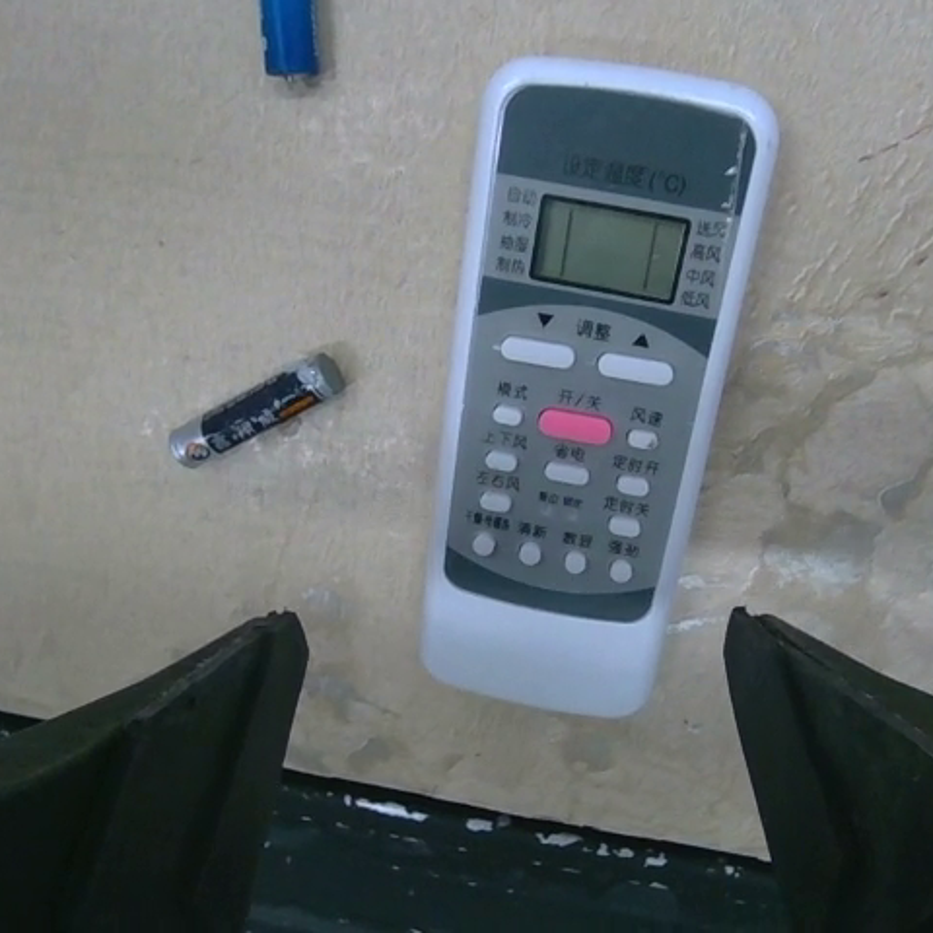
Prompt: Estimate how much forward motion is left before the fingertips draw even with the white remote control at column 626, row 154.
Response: 6.2cm

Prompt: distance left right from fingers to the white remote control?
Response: Right by 2.0cm

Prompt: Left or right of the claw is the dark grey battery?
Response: Left

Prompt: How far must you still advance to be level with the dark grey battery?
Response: 5.6cm

